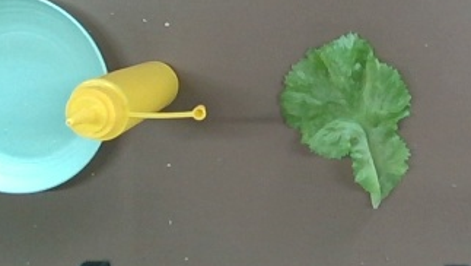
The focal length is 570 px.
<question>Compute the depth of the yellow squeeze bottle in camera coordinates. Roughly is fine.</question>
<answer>about 0.41 meters</answer>
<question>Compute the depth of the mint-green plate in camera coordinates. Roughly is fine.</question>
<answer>about 0.56 meters</answer>
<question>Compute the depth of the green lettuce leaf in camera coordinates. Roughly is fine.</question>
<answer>about 0.55 meters</answer>
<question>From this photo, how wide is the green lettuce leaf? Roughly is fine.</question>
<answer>about 0.14 meters</answer>
